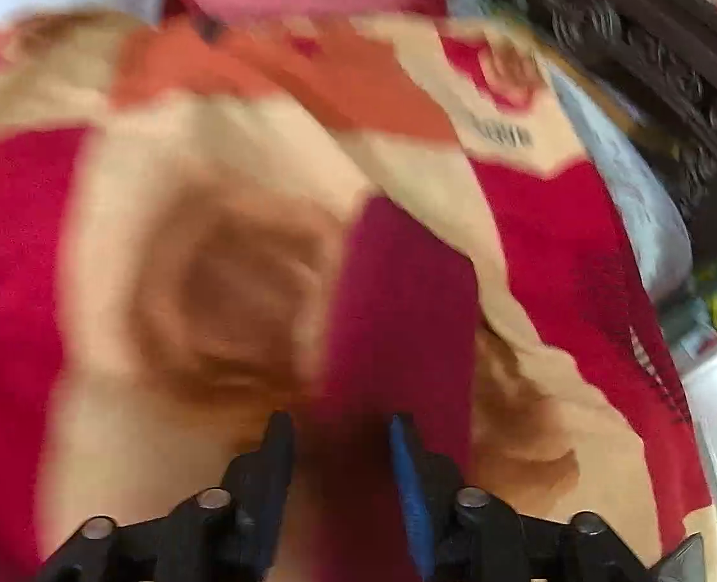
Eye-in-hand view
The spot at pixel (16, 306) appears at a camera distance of 5.1 inches.
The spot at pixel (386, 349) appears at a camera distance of 5.8 inches.
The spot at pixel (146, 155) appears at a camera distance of 6.7 inches.
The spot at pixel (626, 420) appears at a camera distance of 6.6 inches.
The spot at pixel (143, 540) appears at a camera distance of 2.4 inches.
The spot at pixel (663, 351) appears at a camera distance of 9.5 inches.
